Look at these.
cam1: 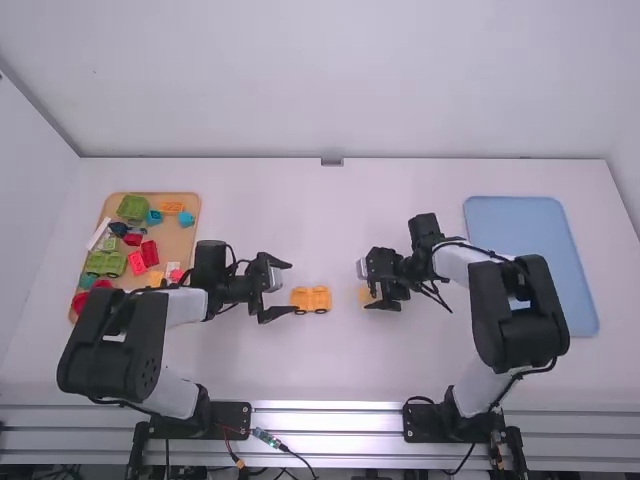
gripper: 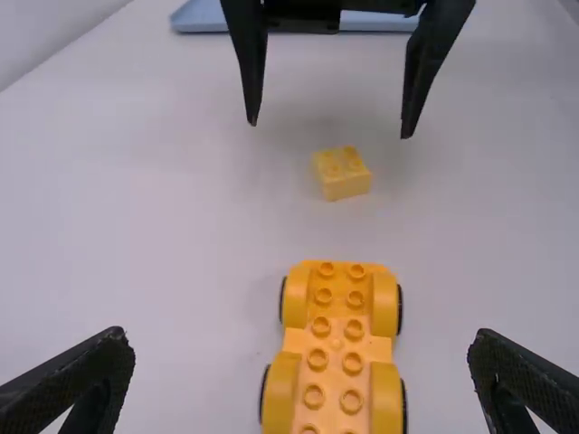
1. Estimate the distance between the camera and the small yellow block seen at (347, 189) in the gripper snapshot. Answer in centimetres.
Around 25.1 centimeters.
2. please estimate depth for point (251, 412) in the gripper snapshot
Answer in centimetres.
Around 16.9 centimeters.
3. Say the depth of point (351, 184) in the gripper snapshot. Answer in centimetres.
Around 24.8 centimeters.
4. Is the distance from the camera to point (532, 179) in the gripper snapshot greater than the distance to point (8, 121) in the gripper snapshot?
No.
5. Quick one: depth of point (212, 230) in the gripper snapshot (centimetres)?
Around 24.7 centimeters.
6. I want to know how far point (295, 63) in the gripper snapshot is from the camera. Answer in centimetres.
Around 40.4 centimeters.
